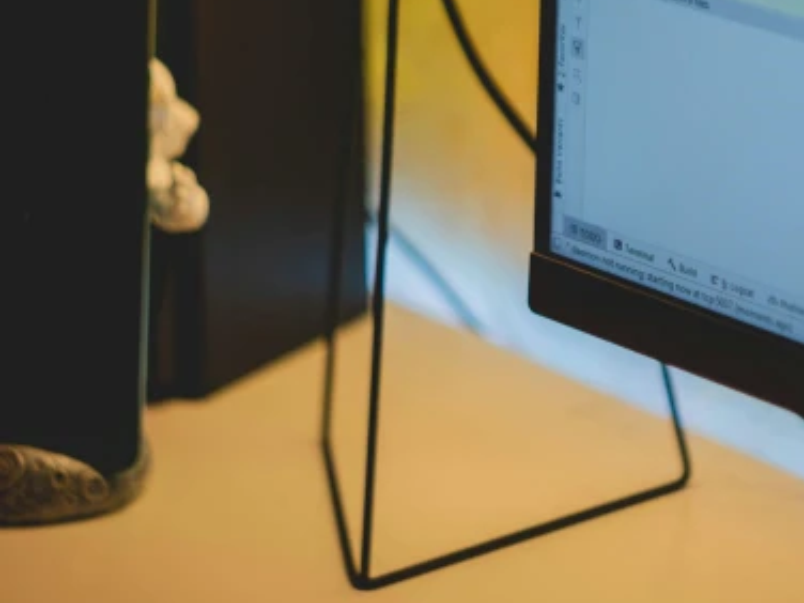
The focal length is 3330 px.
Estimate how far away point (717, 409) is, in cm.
115.1
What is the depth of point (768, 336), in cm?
92.3
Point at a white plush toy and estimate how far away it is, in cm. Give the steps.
Position in the image: (165, 161)
Edges: (161, 63), (180, 232)
Span in pixels = √((180 - 161)² + (232 - 63)²) = 170 px
True span ≈ 5.6 cm
Distance = focal length · true span / span in pixels = 3330 · 5.6 / 170 = 109.7 cm
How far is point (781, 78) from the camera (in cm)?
90.2
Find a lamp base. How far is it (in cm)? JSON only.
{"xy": [379, 281], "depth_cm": 103.4}
